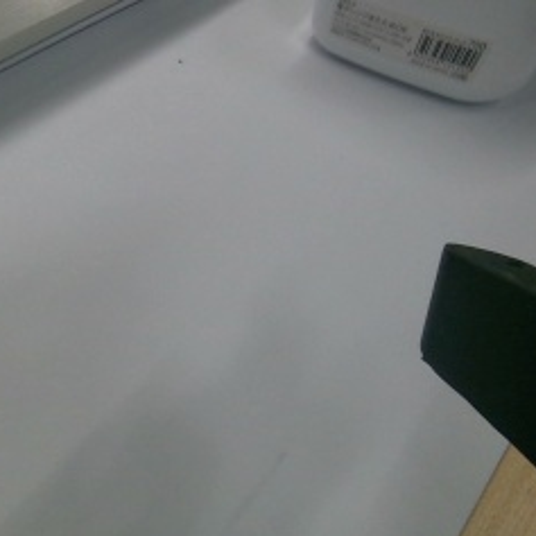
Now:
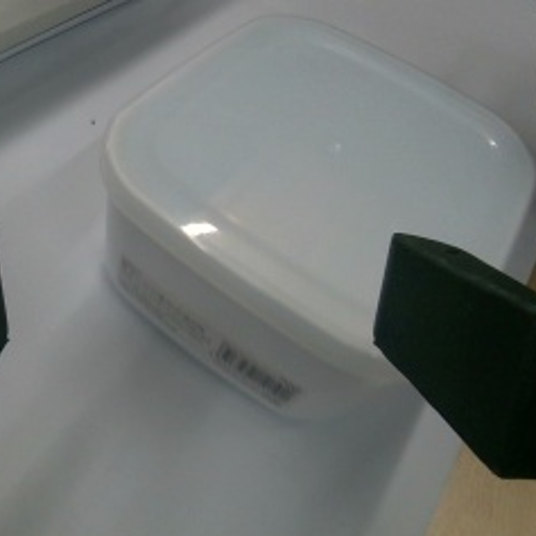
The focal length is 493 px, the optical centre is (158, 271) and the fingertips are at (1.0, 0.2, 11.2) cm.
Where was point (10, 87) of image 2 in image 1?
[106, 38]
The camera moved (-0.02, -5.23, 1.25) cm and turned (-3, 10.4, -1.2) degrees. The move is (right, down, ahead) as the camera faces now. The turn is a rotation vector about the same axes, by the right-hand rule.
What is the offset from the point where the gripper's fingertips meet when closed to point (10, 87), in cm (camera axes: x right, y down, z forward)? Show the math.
Match in image 1: (106, 38)
Lens distortion: small
With the camera's turn undone = (106, 38) rotated by (3, -10.4, 1.2) degrees = (16, -6)
Parallax in y = -6 - 87 = -93 px
Pixels from centre = -6 - 271 = -277 px
Depth = (focal length × move down - pixels from centre × move ahead) / parallax = (493 × (-5.23) - (-277) × 1.25) / (-93) = (-2578.39 - (-346.25)) / (-93) = -2232.14 / (-93) = 24.0 cm
Right of the camera ≈ -7.3 cm
Down from the camera ≈ -9.1 cm
From the fingertips = (right, down, depth) - fingertips = (-7.3, -9.1, 24.0) - (1.0, 0.2, 11.2) = (-8.3, -9.3, 12.8) cm
Would closing now pinch that exact spot? no
